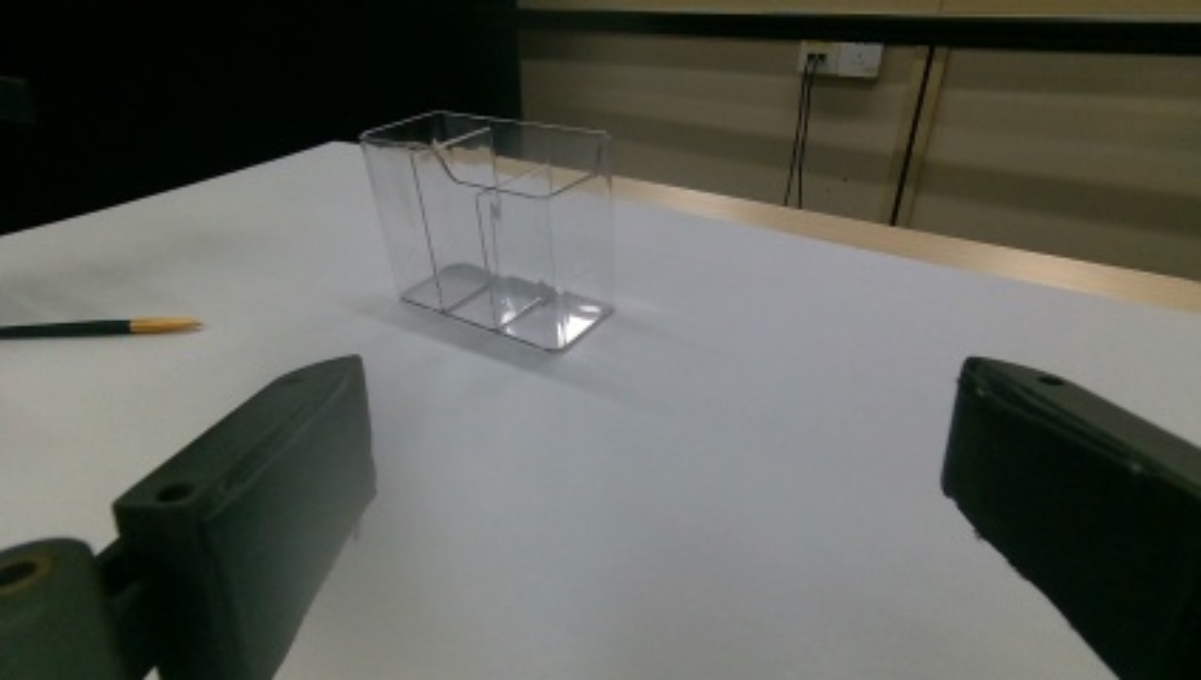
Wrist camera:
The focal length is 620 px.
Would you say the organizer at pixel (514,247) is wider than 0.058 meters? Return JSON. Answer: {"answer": true}
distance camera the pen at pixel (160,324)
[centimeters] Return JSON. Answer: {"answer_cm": 35.3}
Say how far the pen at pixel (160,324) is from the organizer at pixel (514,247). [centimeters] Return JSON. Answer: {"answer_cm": 22.3}
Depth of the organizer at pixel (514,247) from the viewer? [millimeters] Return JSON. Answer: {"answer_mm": 299}
